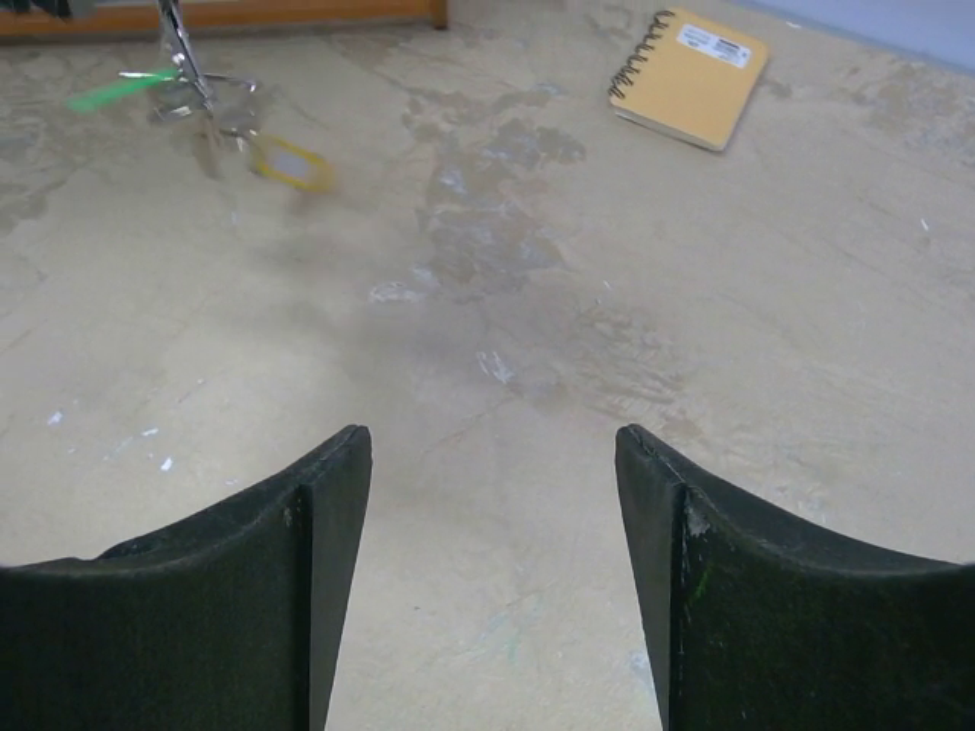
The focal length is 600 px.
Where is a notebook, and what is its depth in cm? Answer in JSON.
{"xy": [686, 84], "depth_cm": 40.1}
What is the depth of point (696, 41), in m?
0.415
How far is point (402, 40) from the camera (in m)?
0.431
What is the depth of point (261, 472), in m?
0.311
